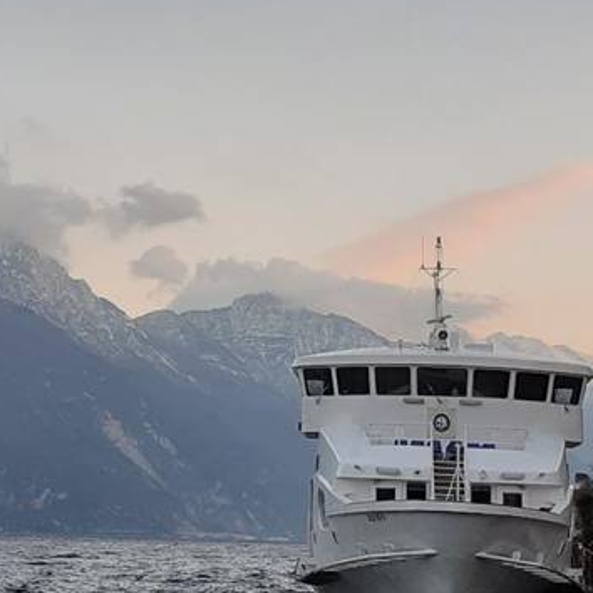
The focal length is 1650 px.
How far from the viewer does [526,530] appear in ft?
159

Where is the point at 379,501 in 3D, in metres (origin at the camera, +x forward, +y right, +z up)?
(49.15, 2.45, -6.08)

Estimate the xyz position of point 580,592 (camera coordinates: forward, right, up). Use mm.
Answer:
(54936, 9353, -9740)

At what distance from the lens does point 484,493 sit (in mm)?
51436

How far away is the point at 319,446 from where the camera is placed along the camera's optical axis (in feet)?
188

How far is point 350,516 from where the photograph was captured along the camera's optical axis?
49836 millimetres

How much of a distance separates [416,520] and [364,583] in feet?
13.3

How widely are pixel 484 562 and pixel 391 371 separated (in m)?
8.46

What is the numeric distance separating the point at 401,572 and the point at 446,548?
184cm

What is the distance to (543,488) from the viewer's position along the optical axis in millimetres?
51229

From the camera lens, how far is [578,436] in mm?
55902

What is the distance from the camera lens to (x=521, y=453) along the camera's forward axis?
5253cm

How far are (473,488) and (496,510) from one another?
397 centimetres

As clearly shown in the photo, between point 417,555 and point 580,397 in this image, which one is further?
point 580,397

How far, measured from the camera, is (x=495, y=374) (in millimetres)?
54028

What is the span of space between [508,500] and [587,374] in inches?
282

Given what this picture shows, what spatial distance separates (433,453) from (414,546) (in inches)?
178

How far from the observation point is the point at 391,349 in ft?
185

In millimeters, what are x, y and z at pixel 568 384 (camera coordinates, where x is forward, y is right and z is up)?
(55521, 9104, -2938)
